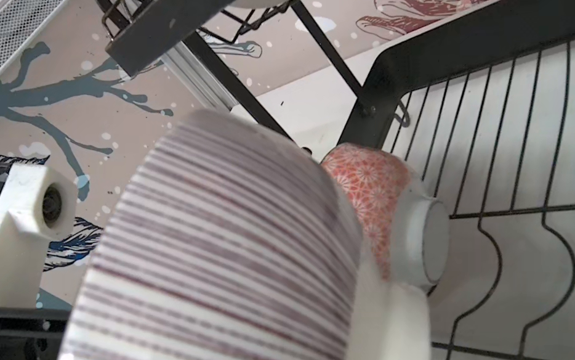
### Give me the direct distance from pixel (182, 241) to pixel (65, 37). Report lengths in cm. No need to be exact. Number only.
74

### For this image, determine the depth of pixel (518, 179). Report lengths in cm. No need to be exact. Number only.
29

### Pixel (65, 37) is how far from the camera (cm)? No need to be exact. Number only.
67

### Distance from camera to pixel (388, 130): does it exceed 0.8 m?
No

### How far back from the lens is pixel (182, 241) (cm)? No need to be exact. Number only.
6

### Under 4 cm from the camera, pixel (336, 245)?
No

